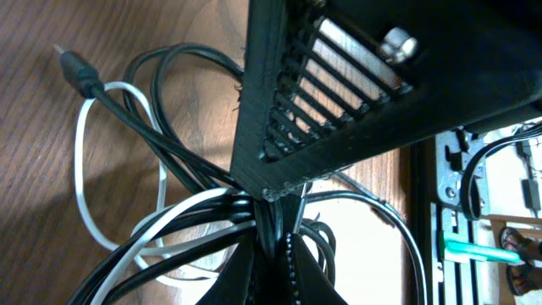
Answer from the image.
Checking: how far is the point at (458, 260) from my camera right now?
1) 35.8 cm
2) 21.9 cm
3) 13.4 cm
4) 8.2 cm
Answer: 2
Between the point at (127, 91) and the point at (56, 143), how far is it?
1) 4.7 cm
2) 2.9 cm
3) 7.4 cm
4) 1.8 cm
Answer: 1
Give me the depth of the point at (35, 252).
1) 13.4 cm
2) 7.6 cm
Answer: 1
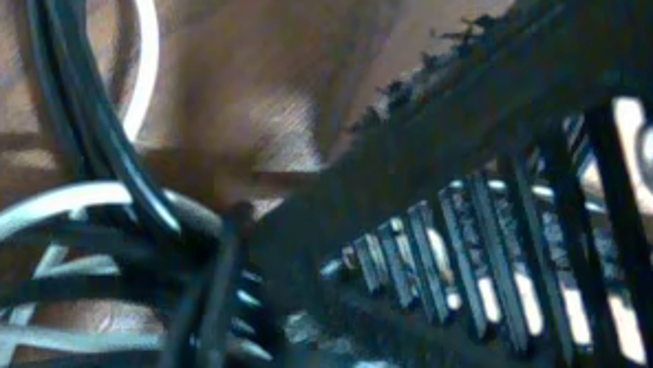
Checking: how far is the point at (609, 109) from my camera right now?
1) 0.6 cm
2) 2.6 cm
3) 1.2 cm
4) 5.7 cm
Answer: 4
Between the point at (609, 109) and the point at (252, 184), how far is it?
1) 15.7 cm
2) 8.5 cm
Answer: 2
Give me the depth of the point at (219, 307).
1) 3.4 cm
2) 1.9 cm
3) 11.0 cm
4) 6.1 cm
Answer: 3
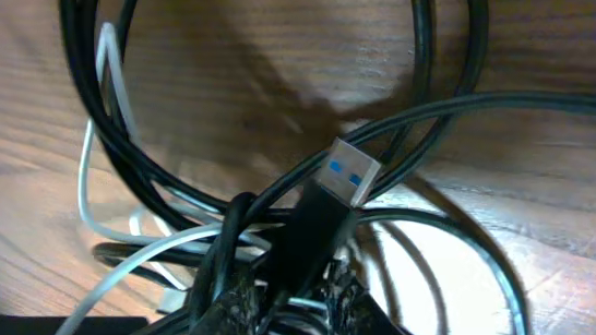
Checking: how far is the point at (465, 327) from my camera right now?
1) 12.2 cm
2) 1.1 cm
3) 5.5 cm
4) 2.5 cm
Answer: 1
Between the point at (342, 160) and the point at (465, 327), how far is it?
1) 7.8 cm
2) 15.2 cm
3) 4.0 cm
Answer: 1
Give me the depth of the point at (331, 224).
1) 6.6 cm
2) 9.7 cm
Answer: 2
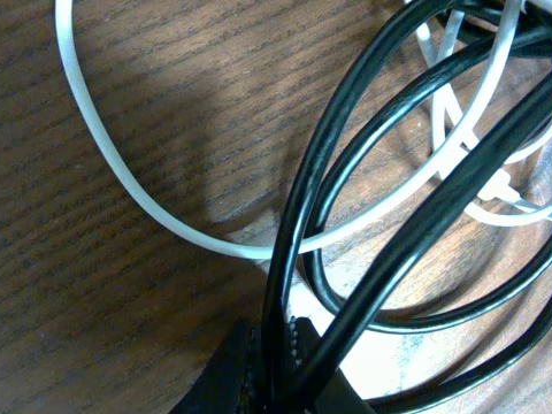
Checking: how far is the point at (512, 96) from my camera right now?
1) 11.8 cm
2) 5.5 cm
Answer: 1
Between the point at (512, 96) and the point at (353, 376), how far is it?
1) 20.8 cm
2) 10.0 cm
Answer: 2
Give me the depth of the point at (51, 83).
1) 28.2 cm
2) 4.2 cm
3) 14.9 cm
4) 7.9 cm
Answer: 4
